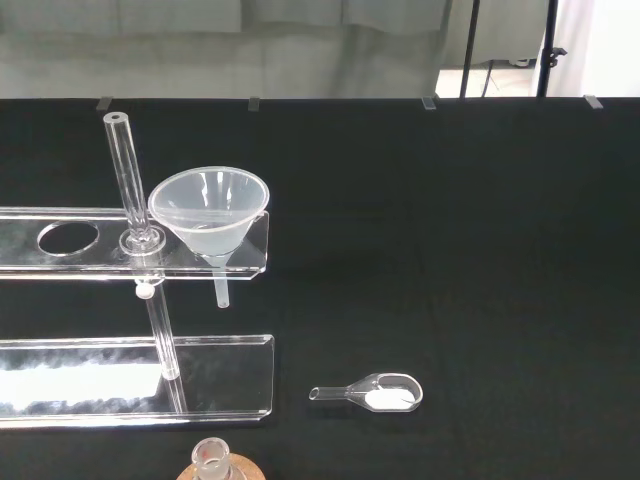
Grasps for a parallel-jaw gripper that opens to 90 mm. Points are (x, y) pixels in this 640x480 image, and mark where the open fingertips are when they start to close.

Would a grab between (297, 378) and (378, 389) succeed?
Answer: No

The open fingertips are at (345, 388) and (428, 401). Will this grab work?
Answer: Yes

